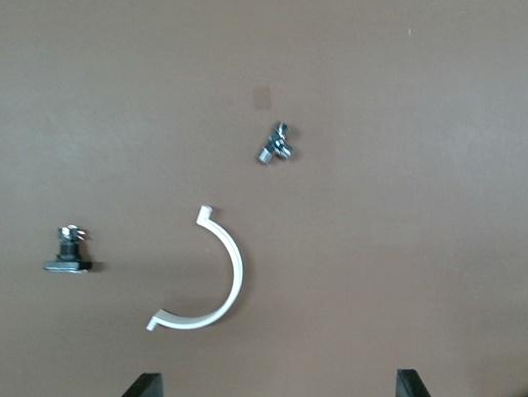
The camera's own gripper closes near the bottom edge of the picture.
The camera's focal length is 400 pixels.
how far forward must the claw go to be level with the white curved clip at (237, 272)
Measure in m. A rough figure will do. approx. 0.38 metres
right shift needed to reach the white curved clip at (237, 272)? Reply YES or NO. NO
